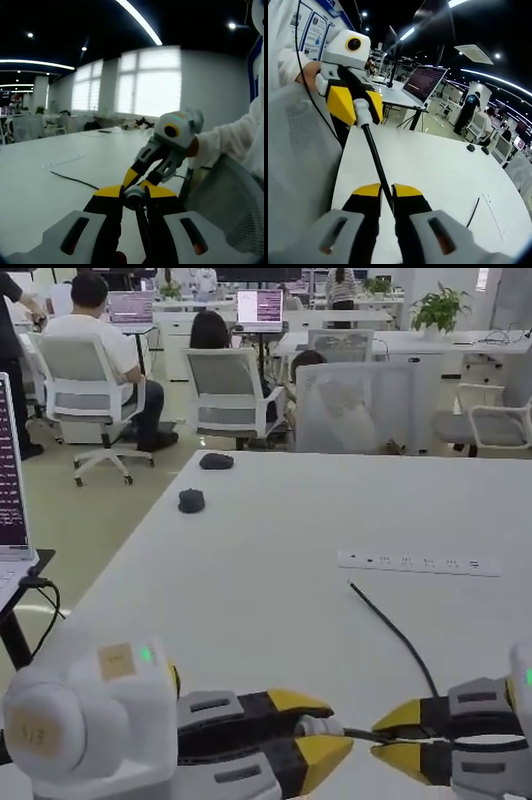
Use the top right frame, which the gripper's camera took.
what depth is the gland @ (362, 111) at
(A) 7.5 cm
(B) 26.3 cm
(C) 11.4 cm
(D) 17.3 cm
(C) 11.4 cm
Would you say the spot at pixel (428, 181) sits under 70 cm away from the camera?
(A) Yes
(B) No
(A) Yes
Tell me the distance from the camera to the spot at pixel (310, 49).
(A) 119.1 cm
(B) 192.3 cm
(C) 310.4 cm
(A) 119.1 cm
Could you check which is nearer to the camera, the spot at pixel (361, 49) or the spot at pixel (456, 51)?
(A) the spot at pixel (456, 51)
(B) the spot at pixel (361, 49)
(B) the spot at pixel (361, 49)
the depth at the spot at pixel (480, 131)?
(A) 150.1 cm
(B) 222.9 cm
(B) 222.9 cm
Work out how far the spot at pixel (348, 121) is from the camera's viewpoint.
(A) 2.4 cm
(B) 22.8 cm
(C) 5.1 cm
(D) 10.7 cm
(D) 10.7 cm
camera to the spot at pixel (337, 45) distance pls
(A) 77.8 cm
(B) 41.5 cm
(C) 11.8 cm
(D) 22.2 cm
(C) 11.8 cm
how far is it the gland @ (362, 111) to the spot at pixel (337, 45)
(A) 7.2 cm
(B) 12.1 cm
(B) 12.1 cm
